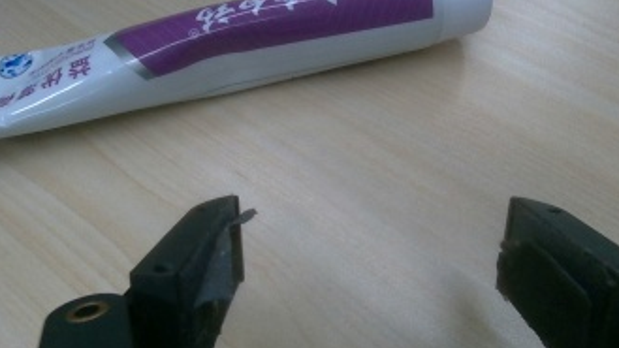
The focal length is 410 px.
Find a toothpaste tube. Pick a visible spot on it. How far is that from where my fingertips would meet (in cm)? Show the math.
Where the fingertips would meet: pixel (366, 217), depth ≈ 11.2 cm
Toothpaste tube: pixel (228, 47), depth ≈ 13.9 cm
Ahead = object depth − fingertip depth = 13.9 − 11.2 = 2.7 cm
Right of the fingertips ≈ -4.5 cm
Down from the fingertips ≈ -5.6 cm
Distance = √(ahead² + right² + down²) = √(2.7² + (-4.5)² + (-5.6)²) = 7.7 cm
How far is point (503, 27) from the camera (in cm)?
17.7
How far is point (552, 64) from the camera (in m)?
0.166
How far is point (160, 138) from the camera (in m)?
0.154
